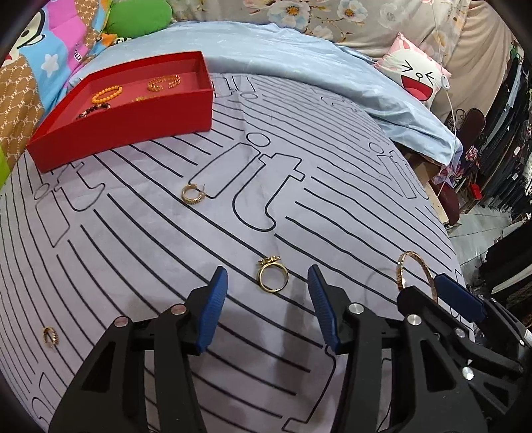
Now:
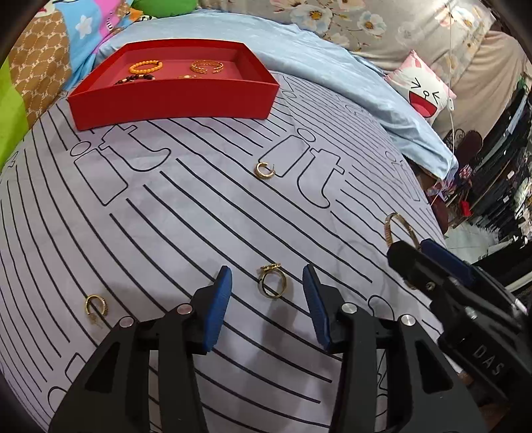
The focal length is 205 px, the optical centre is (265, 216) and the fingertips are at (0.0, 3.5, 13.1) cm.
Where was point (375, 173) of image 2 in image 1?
[352, 172]
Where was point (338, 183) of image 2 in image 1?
[293, 194]
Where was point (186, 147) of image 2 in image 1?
[118, 179]
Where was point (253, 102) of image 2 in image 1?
[192, 115]
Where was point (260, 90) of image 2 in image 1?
[198, 99]
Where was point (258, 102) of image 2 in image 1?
[198, 113]
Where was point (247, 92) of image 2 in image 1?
[185, 104]
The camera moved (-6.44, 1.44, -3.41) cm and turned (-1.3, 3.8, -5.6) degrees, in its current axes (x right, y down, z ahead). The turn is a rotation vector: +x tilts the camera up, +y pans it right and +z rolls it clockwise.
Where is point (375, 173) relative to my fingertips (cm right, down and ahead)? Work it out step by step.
In image 1: (352, 172)
Lens distortion: too large to triangulate
Estimated depth ≈ 24.9 cm
Right of the camera ≈ 15.2 cm
Down from the camera ≈ -5.9 cm
From the fingertips = (right, down, depth) - fingertips = (15.2, -5.9, 24.9) - (0.0, 3.5, 13.1) = (15.2, -9.4, 11.8) cm
Is that point where the fingertips would close? no
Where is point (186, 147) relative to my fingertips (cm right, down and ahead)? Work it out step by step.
In image 1: (118, 179)
Lens distortion: too large to triangulate
Estimated depth ≈ 17.4 cm
Right of the camera ≈ -7.5 cm
Down from the camera ≈ -6.4 cm
From the fingertips = (right, down, depth) - fingertips = (-7.5, -6.4, 17.4) - (0.0, 3.5, 13.1) = (-7.5, -9.9, 4.3) cm
Is that point where the fingertips would close? no
